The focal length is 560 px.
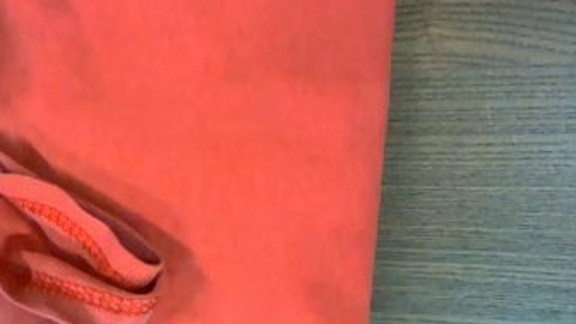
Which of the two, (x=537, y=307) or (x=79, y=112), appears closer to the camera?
(x=79, y=112)

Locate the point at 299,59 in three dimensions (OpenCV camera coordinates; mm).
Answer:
(3, -32, 176)

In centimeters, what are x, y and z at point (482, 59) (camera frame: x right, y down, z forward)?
(6.5, -3.5, 20.7)

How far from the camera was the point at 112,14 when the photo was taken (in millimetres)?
168

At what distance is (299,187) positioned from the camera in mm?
180

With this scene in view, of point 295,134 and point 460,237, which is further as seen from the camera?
point 460,237

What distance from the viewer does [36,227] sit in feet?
0.533

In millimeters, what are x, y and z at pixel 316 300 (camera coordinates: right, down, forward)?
(8, 45, 183)

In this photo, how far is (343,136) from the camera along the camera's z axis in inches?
7.08

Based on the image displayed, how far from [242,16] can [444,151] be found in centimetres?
8.8

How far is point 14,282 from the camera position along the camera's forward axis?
15.7cm

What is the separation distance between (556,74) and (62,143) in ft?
0.551

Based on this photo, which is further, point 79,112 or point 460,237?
point 460,237

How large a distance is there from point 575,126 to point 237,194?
12.0 centimetres

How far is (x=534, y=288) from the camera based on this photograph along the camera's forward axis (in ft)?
0.716

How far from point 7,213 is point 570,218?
0.192 m

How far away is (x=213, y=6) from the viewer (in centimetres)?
17.1

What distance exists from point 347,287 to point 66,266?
0.293ft

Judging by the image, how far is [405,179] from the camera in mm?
209

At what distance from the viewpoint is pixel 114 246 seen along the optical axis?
162 millimetres

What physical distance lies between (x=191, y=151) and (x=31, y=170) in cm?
5.2
